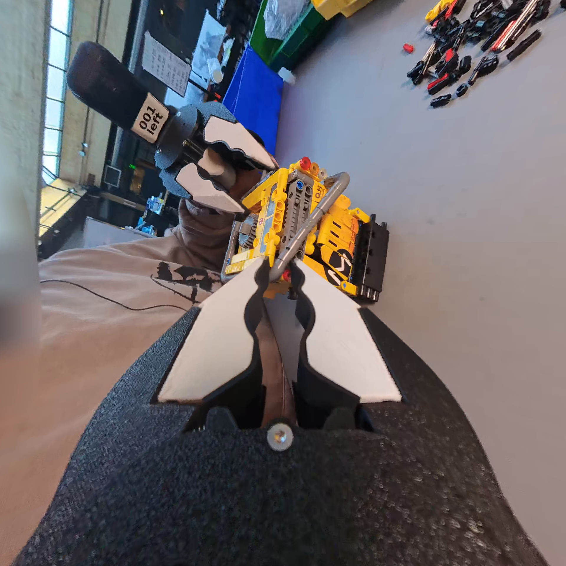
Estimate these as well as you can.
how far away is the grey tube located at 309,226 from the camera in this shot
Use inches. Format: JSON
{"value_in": 6.0}

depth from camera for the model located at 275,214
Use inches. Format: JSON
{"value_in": 6.3}

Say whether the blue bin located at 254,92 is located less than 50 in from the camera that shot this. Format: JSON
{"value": true}

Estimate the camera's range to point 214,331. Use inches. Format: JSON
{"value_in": 3.3}

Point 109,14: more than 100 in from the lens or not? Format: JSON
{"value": true}

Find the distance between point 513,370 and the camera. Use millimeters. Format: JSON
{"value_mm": 123}

